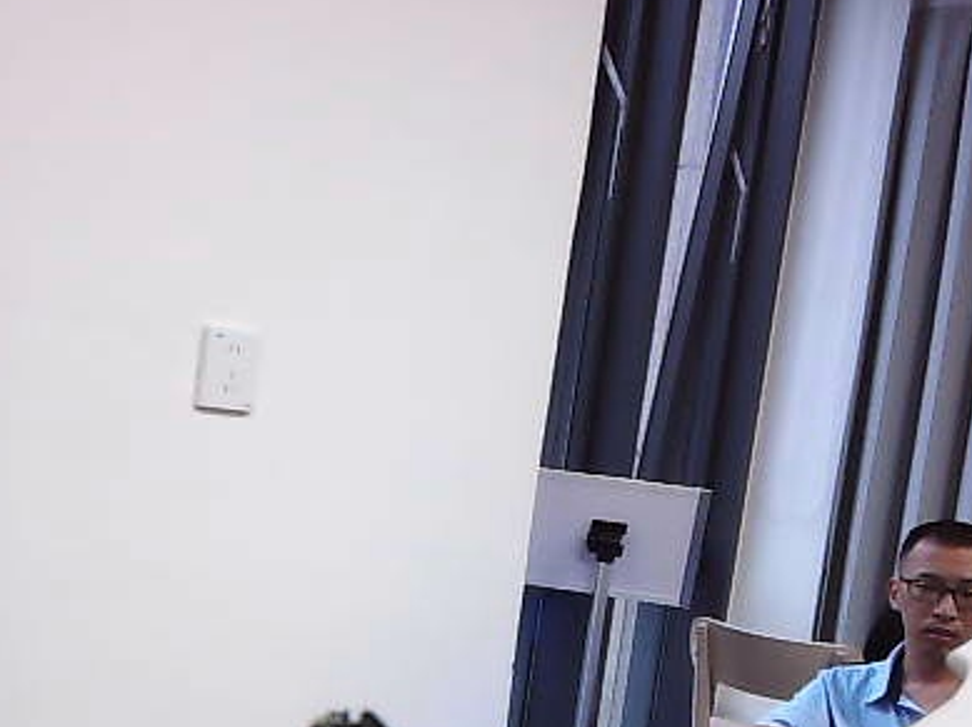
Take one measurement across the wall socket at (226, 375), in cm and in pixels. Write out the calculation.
Actual size ≈ 9.2 cm
Endpoints: (224, 411), (229, 326)
Size in pixels = sqrt((229 - 224)^2 + (411 - 326)^2) = 85 px
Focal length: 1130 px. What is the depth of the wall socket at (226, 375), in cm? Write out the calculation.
Distance = focal length * actual size / size in pixels = 1130 * 9.2 / 85 = 122.3 cm
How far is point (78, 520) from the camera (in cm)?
110.9
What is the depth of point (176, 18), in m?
1.099
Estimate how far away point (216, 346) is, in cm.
122.3
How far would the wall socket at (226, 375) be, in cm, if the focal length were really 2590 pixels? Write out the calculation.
Distance = focal length * actual size / size in pixels = 2590 * 9.2 / 85 = 280.3 cm
